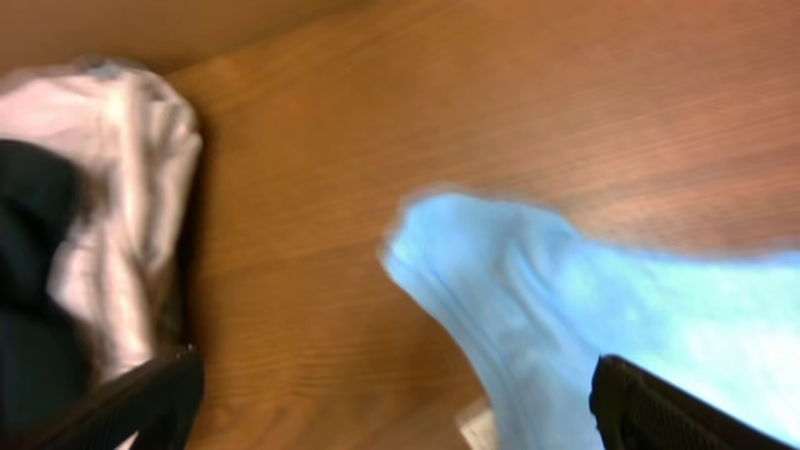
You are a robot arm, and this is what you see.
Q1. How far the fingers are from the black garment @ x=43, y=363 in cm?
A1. 17.9 centimetres away.

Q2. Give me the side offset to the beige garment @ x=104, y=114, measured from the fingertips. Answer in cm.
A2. 17.6 centimetres to the left, more or less.

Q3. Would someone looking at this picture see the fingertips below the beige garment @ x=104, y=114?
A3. Yes.

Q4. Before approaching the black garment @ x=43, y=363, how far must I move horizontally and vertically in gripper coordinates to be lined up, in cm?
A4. Go 15.7 centimetres to the left and 6.0 centimetres down.

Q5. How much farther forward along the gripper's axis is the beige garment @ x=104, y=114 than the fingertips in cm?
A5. About 17.3 centimetres along the axis.

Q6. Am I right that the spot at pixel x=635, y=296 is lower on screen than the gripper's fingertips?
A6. No.

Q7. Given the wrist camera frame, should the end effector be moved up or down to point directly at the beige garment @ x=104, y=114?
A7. Needs to go up.

